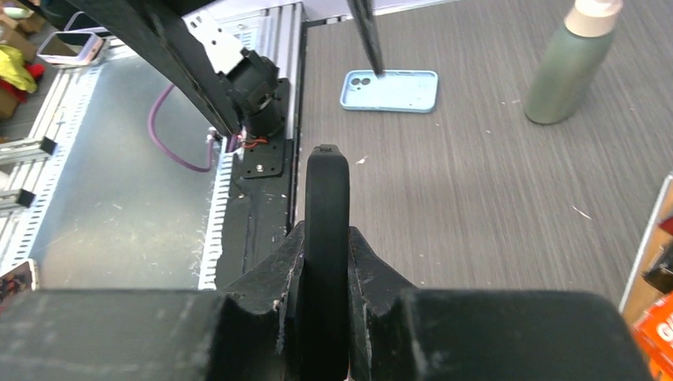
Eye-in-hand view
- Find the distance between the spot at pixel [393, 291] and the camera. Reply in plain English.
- 8.1 centimetres from the camera.
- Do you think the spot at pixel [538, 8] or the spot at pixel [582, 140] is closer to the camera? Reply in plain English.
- the spot at pixel [582, 140]
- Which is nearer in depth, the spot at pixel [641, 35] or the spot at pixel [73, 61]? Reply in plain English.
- Going with the spot at pixel [641, 35].
